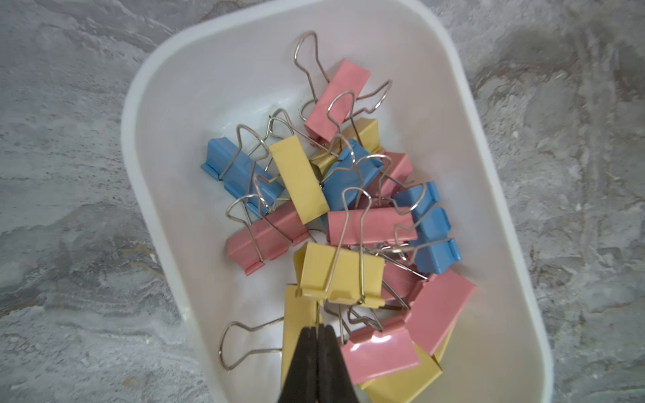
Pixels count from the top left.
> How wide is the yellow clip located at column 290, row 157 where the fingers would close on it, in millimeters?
18 mm
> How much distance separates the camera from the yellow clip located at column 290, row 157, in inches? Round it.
5 in
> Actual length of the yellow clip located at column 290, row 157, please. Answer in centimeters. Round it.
5 cm
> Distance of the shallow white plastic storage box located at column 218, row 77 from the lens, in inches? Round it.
5 in
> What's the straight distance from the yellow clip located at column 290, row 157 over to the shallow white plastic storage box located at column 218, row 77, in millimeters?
52 mm
